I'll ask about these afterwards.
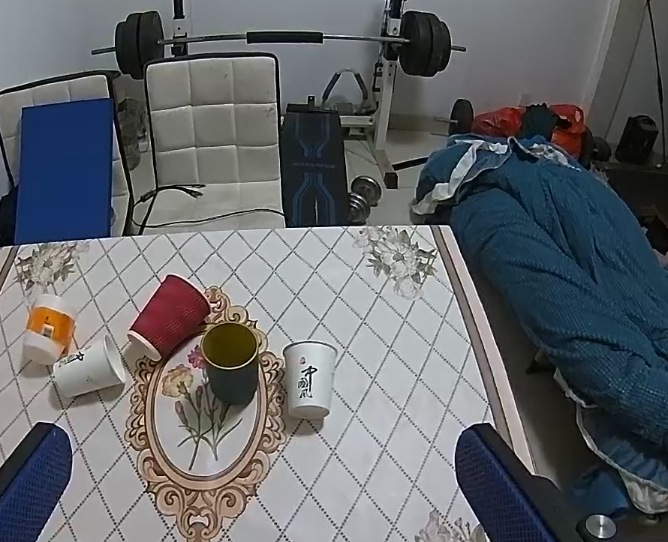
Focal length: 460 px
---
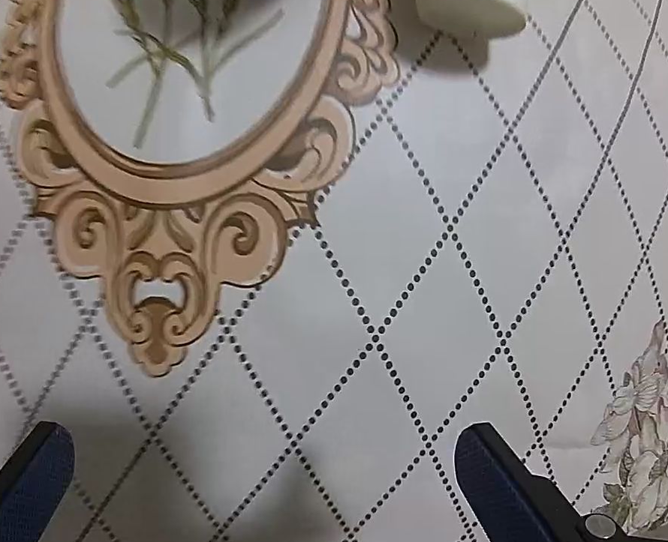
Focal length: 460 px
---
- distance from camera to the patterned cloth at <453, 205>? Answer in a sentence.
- I'd say 0.7 feet.
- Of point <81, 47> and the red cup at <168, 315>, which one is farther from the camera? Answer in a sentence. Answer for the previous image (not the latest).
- Point <81, 47> is the more distant one.
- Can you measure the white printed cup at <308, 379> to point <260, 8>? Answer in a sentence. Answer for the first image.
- That's roughly 6.6 feet.
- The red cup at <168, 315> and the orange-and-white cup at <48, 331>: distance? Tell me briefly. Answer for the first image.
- Around 0.6 feet, point to point.
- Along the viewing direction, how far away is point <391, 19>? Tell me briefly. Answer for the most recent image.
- About 0.7 feet.
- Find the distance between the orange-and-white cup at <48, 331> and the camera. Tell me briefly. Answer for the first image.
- 1.8 feet.
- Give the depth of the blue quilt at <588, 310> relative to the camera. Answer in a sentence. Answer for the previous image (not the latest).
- It's about 3.9 feet away.
